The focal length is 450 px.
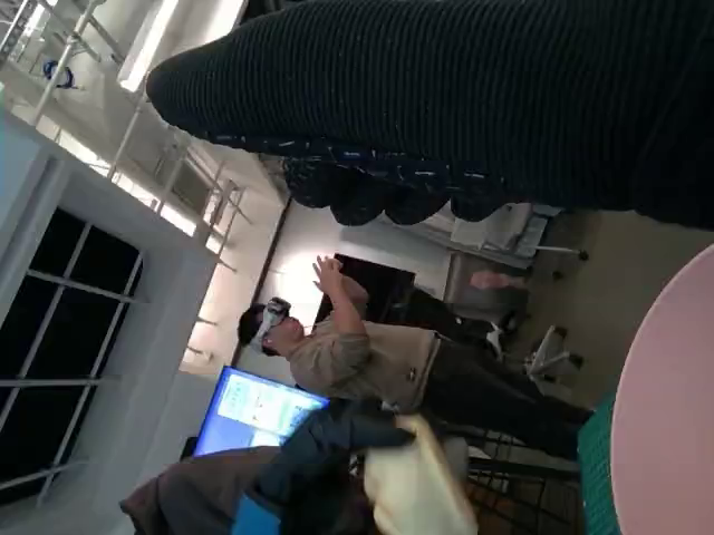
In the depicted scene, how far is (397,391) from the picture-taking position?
1.33 metres

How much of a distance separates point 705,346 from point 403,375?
113.1cm

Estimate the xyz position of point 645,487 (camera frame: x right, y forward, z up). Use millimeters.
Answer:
(159, 245, -122)

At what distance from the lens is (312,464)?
0.27 metres

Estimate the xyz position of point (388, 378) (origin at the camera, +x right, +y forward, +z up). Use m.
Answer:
(0.099, 1.341, -0.337)

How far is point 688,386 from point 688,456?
38 millimetres

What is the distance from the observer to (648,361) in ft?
0.86

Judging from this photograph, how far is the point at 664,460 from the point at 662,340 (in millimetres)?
67

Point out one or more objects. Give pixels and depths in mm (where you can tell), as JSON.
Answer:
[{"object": "person", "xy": [368, 357], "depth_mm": 1357}, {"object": "blue screen", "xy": [258, 418]}]

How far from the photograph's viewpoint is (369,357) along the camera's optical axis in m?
1.36

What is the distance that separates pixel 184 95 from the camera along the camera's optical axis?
0.300 feet

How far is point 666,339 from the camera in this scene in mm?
257

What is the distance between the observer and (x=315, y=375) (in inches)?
52.55

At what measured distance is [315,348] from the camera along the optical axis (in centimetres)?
136.5
